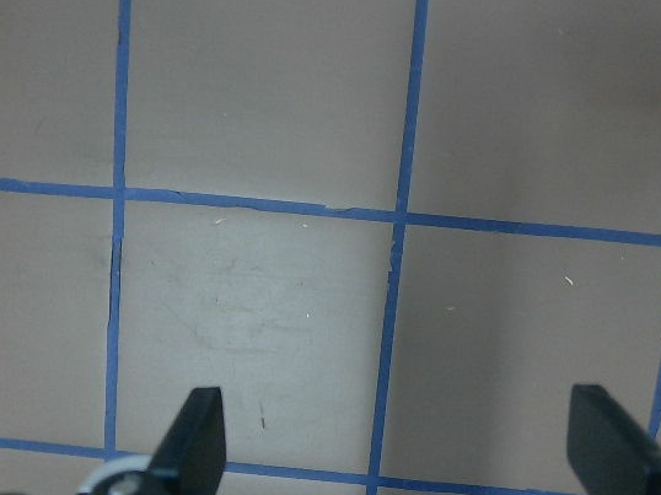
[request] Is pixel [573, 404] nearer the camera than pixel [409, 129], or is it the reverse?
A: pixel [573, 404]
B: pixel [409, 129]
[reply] A
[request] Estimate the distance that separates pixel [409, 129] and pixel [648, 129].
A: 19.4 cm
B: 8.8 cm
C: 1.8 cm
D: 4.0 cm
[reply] A
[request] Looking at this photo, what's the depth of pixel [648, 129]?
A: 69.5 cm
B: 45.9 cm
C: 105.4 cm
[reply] B
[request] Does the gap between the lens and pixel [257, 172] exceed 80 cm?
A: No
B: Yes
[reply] A
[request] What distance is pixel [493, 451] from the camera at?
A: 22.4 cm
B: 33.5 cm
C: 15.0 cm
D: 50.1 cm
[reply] D
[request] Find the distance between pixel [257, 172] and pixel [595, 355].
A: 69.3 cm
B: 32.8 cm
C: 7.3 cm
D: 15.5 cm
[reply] B
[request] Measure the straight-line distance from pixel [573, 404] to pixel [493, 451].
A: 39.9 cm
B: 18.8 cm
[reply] A
